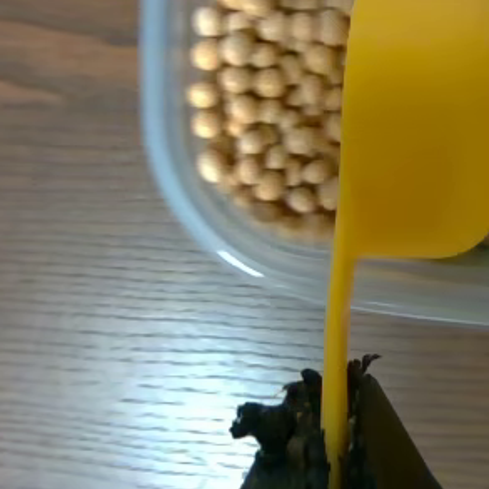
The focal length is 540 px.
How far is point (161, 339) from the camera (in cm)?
19.9
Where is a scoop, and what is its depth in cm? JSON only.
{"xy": [436, 25], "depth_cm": 9.0}
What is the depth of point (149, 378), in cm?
20.2
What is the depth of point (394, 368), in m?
0.198
